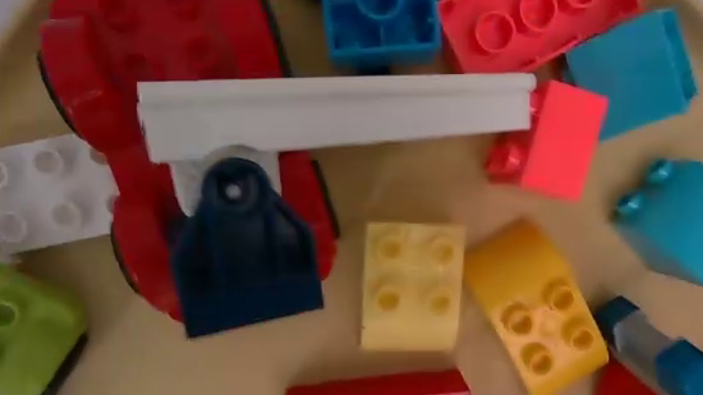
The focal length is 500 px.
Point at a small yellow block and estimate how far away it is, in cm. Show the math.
Pixel: (412, 267)
Edges: (409, 350), (415, 223)
Span in pixels = √((415 − 409)² + (350 − 223)²) = 127 px
True span ≈ 4.4 cm
Depth = focal length × true span / span in pixels = 500 × 4.4 / 127 = 17.3 cm
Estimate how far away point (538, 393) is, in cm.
17.7
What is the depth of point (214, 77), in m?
0.134
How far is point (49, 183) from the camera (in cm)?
15.4
